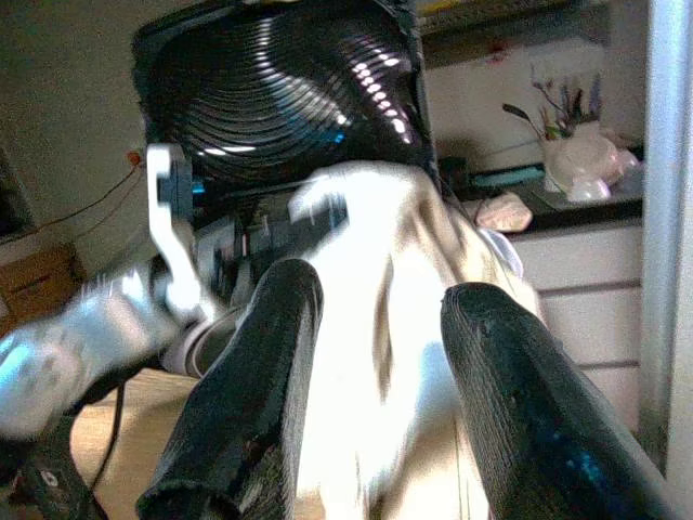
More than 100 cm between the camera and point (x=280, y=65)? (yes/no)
no
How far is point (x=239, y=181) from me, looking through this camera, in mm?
Roughly 747 mm from the viewpoint.
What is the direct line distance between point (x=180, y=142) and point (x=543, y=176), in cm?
My estimate is 97.8 cm.
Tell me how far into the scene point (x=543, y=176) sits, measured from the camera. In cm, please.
Close to 124.0 cm.
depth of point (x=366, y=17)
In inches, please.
Its depth is about 25.4 in.
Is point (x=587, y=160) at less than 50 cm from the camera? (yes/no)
no
